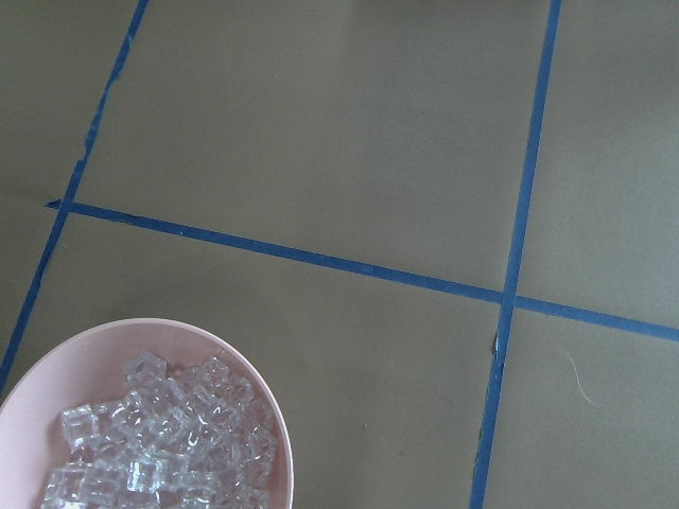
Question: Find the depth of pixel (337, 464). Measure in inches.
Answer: 15.2 inches

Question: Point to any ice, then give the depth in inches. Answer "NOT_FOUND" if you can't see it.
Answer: (159, 452), 13.8 inches

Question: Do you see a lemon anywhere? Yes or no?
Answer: no

